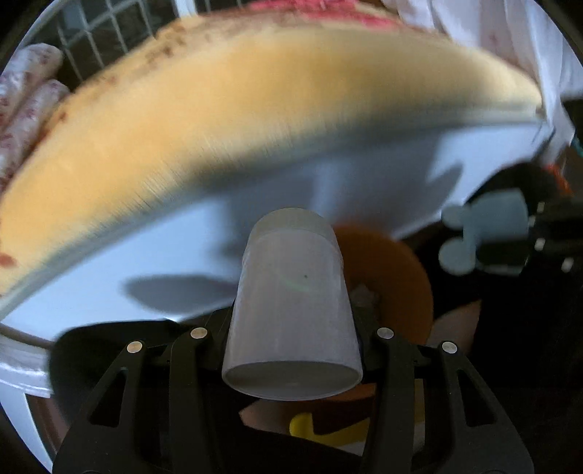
Input: If I'm looking through this camera, how far away is the frosted cup @ (292, 306) in centimeters? A rough figure will do.
Output: 7
Input: Quick one: depth of the point at (243, 390) in centimeters? A rough figure will do.
Output: 7
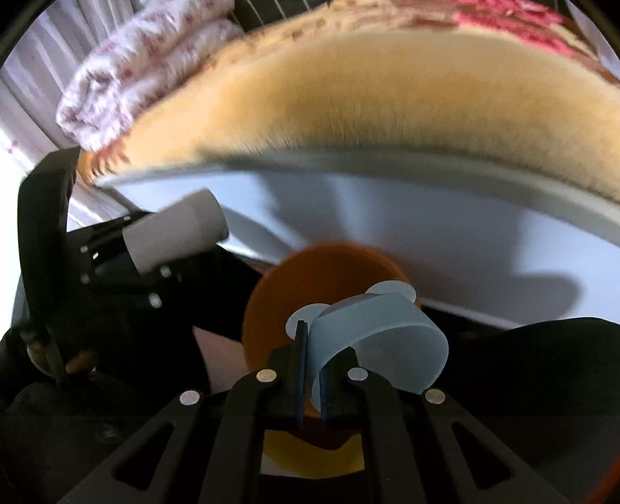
Input: If I'm looking through this camera, how far away is the bed @ (391, 109) in centimeters? A rough figure will do.
Output: 11
Input: Quick one: depth of the point at (286, 364) in centimeters? A rough figure will do.
Output: 9
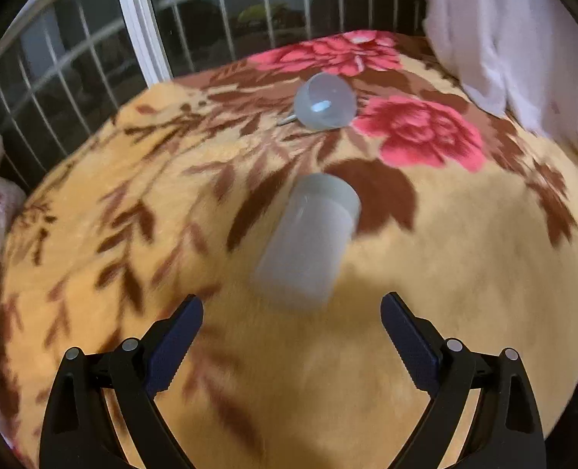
Input: If I'm looking through this camera, how far away is the pale plastic cup @ (310, 245) in centimeters? A rough figure will do.
Output: 13
Input: Quick one: depth of the point at (231, 231) in centimeters? A rough figure will do.
Output: 18
